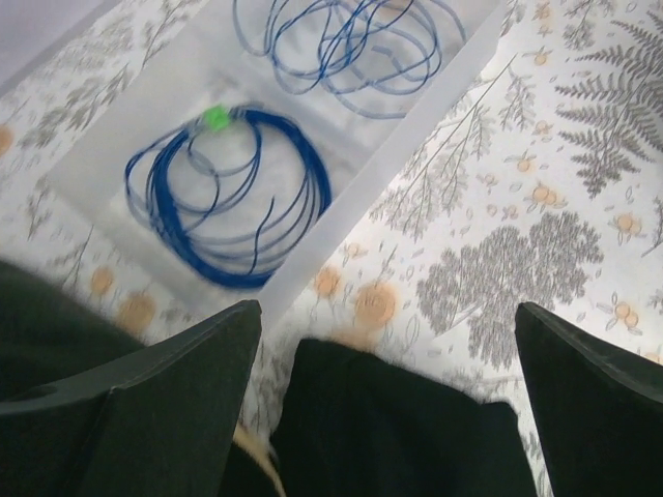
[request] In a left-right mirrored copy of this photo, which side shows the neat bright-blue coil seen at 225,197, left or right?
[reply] Right
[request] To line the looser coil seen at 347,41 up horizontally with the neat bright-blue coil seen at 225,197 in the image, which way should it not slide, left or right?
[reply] Right
